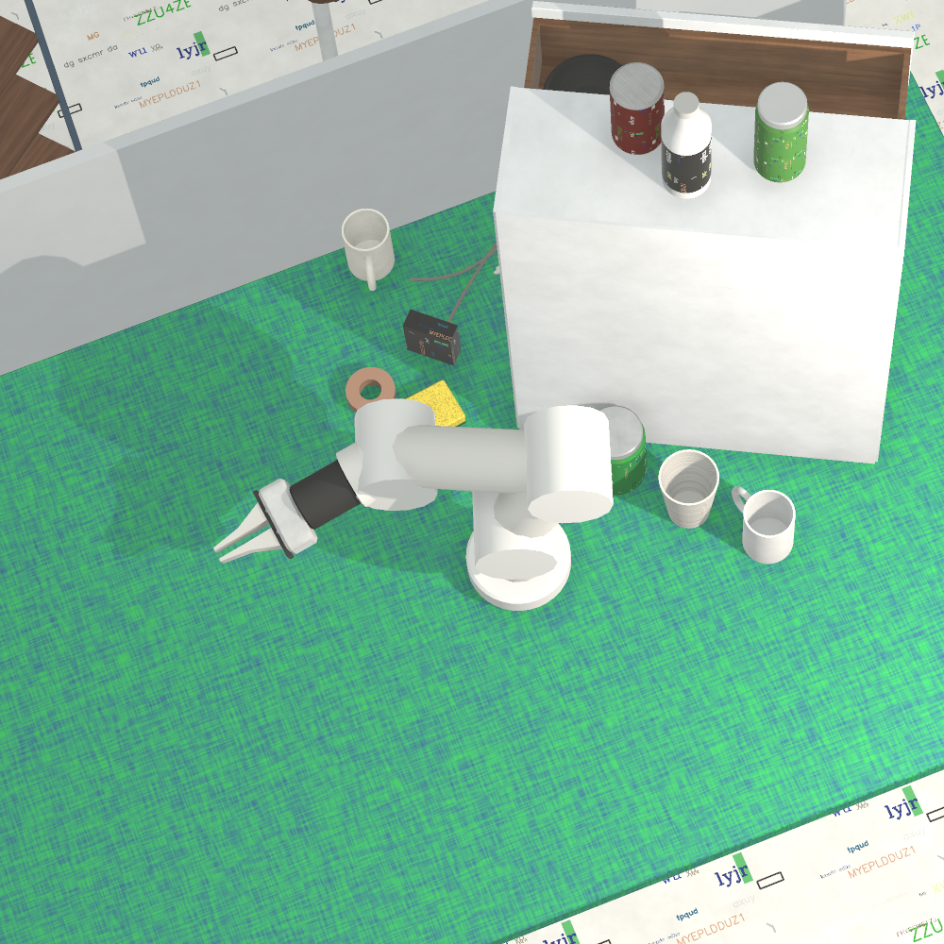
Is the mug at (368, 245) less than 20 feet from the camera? yes
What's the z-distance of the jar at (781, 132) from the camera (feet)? Close to 13.6 feet.
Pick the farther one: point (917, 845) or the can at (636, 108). point (917, 845)
